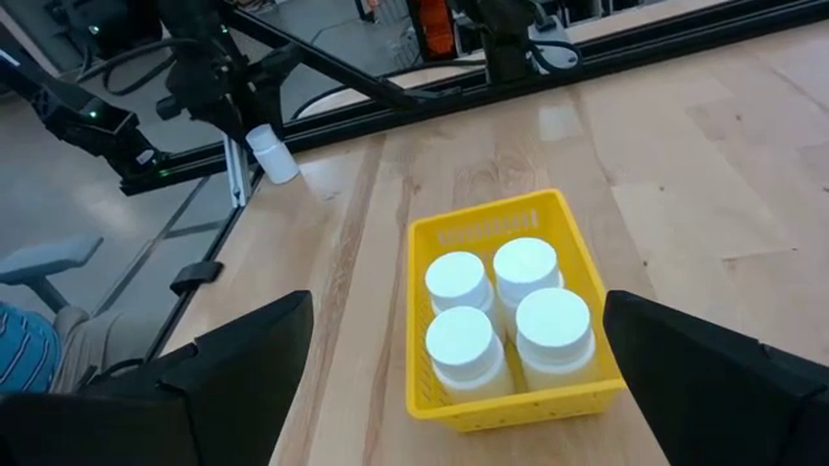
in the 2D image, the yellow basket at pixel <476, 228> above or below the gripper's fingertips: above
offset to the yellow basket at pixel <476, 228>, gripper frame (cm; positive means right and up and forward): [+3, -5, +20]
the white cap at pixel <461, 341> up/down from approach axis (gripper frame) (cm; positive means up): -7
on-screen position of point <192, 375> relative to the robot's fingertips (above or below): below
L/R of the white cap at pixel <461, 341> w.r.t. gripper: right
